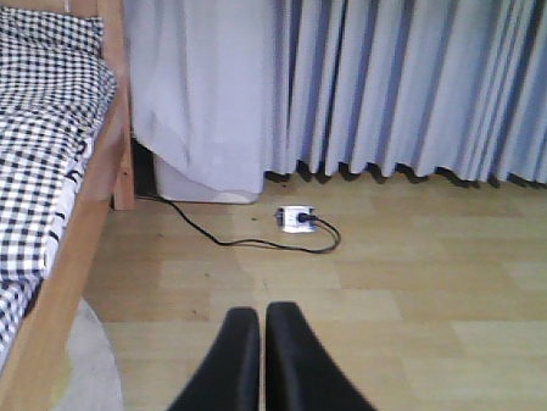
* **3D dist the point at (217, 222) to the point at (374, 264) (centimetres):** 49
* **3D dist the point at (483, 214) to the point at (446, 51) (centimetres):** 54
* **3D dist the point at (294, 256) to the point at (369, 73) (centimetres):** 66
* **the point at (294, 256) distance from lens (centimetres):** 173
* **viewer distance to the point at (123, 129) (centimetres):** 171
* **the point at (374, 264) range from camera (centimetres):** 173
